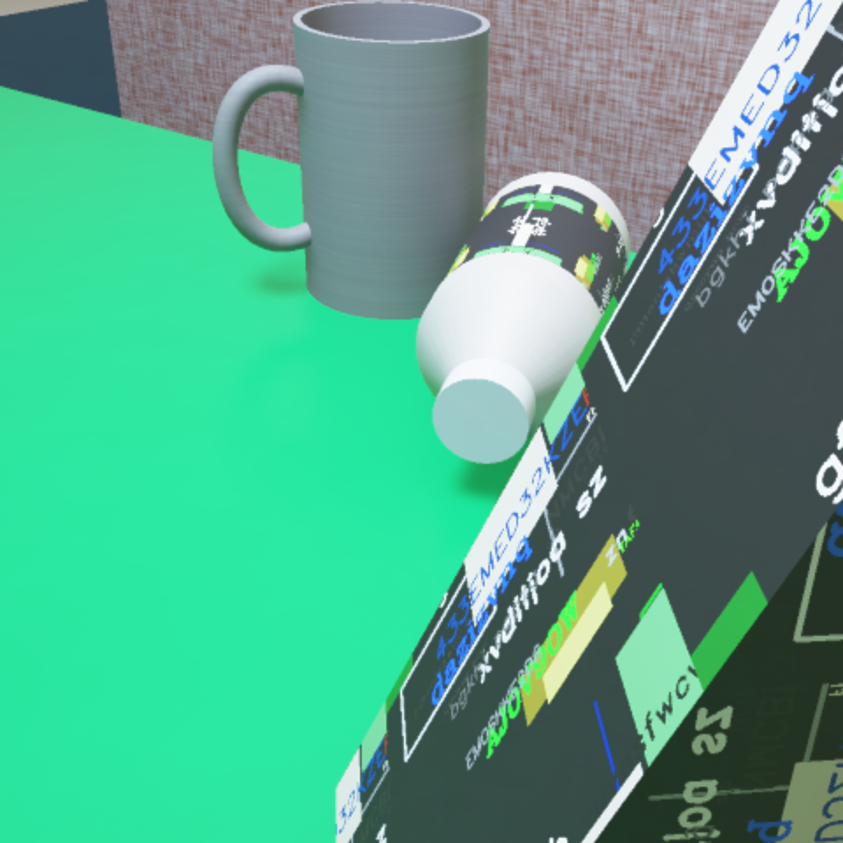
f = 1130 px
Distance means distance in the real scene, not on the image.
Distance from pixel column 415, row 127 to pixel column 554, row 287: 11.1 centimeters
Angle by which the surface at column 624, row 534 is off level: 66 degrees
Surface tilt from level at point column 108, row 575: 0 degrees
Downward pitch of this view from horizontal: 31 degrees
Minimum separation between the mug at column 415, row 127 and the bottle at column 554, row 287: 0.6 centimeters
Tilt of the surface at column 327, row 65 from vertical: 0 degrees
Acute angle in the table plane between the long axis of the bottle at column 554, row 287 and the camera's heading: 14 degrees
